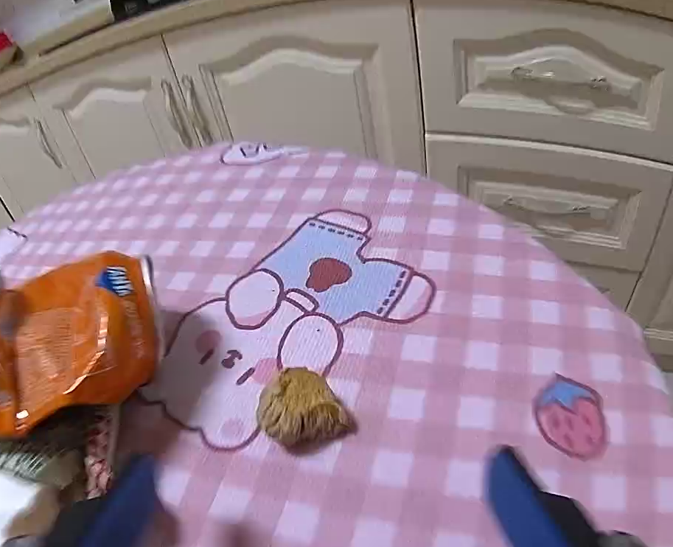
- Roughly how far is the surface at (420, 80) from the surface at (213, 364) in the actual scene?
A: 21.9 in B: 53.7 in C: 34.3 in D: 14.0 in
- A
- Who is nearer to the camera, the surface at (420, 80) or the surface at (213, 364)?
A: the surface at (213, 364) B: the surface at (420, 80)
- A
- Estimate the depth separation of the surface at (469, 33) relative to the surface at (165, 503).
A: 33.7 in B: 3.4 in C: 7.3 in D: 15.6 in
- D
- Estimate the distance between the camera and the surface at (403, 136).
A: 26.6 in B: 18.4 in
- A
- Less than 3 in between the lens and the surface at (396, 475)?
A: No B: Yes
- A
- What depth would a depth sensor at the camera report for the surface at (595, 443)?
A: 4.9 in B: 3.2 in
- A
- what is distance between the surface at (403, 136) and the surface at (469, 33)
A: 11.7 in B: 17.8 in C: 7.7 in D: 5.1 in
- C
